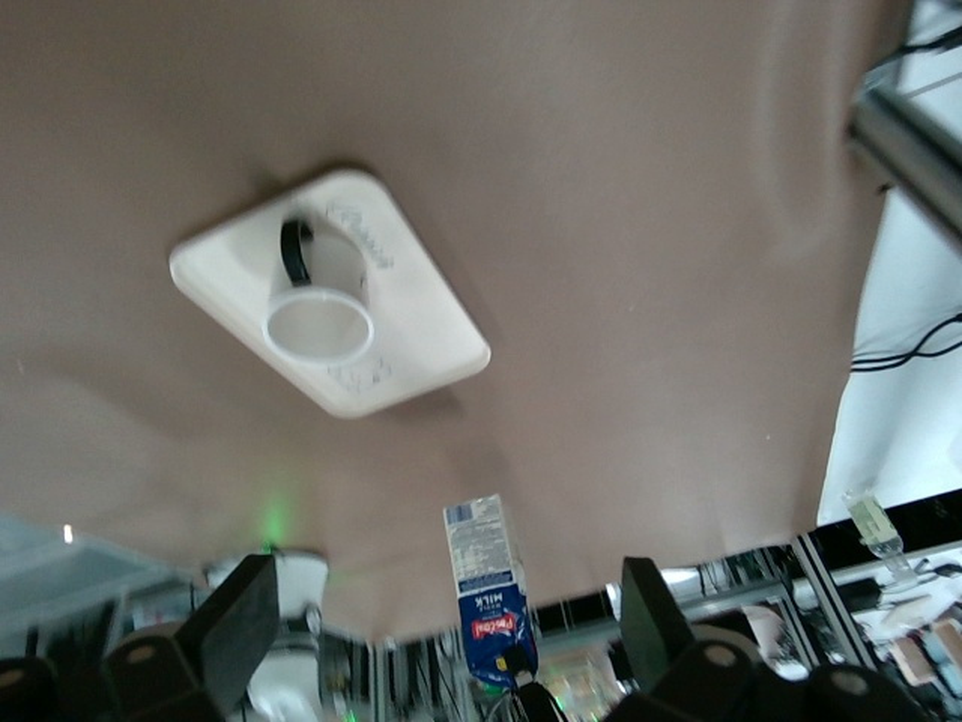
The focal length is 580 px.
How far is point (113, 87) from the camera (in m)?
0.411
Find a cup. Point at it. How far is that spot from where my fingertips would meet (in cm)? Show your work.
Where the fingertips would meet: at (449, 587), depth ≈ 16.4 cm
Cup: at (319, 322), depth ≈ 54.7 cm
Forward = object depth − fingertip depth = 54.7 − 16.4 = 38.3 cm
Right of the fingertips ≈ -14.6 cm
Down from the fingertips ≈ -10.4 cm
Distance = √(forward² + right² + down²) = √(38.3² + (-14.6)² + (-10.4)²) = 42.3 cm
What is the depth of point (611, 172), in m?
0.529
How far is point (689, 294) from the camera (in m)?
0.672
